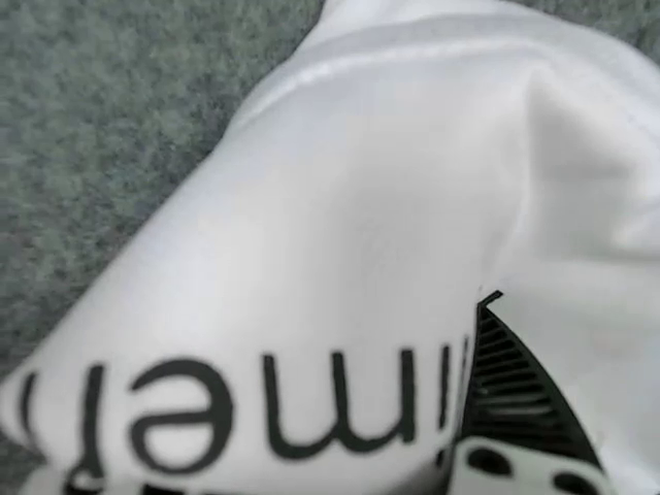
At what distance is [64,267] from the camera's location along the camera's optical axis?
0.108m

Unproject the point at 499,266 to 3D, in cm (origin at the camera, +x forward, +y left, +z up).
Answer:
(13.9, -5.4, -0.7)

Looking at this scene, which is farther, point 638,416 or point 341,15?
point 638,416

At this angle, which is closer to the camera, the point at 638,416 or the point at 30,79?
the point at 30,79

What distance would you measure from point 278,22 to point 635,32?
0.096 metres

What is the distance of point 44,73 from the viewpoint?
0.098 meters

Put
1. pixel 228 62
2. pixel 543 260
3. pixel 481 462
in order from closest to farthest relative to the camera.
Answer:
pixel 481 462 → pixel 228 62 → pixel 543 260

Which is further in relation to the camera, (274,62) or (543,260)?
(543,260)

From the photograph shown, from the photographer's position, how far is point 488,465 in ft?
0.270

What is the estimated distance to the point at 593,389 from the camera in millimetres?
152

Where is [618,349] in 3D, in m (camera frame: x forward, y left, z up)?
(0.147, -0.094, -0.034)

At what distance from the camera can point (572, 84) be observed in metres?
0.108

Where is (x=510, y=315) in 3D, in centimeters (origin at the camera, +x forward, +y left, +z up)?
(14.4, -5.9, -2.2)

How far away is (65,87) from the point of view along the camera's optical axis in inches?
3.91

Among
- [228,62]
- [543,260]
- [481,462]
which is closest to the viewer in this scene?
[481,462]

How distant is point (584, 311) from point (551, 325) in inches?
0.41

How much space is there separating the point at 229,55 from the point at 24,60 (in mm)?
42

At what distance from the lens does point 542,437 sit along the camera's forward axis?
90 mm

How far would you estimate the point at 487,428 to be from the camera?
93 millimetres

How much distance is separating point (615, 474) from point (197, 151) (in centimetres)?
16.4

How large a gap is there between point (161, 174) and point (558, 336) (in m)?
0.126

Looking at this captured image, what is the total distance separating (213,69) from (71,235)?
49 millimetres

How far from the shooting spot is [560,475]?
0.259 ft
